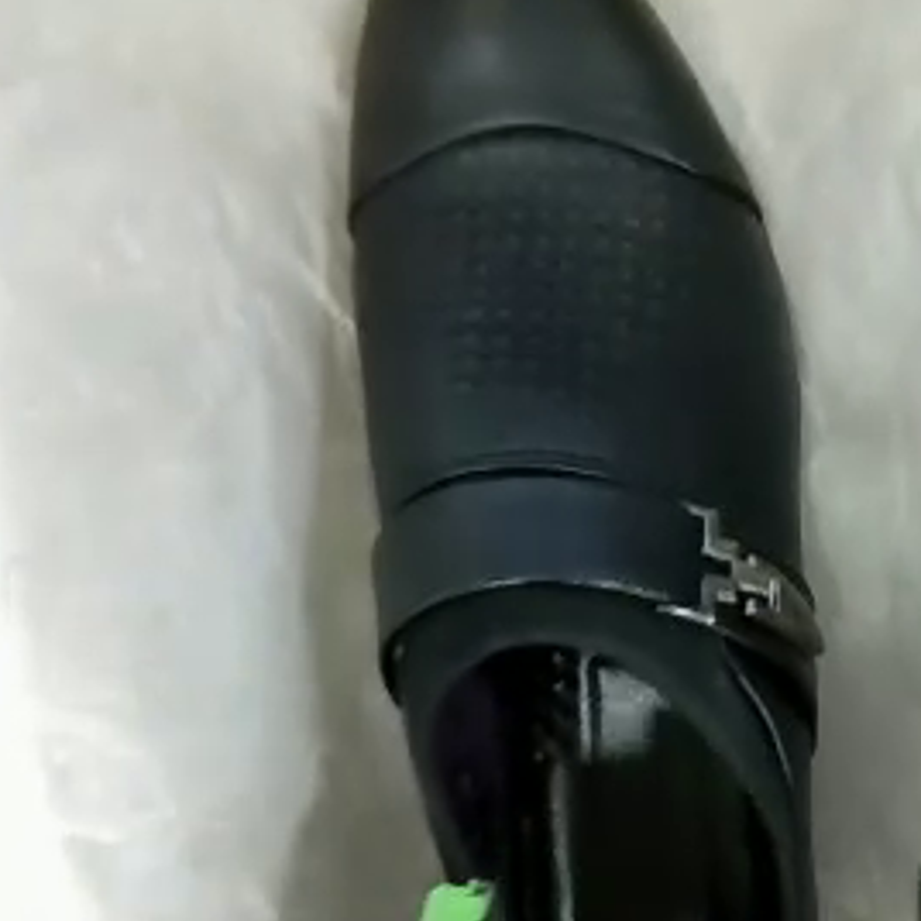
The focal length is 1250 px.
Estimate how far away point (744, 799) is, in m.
0.20
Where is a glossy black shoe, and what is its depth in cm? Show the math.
Position in the image: (572, 314)
Edge pixels: (382, 530), (797, 496)
Span in the image = √((797 - 382)² + (530 - 496)²) = 416 px
Real span ≈ 7.5 cm
Depth = focal length · real span / span in the image = 1250 · 7.5 / 416 = 22.5 cm
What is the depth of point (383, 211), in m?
0.23
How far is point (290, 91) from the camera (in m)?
0.28
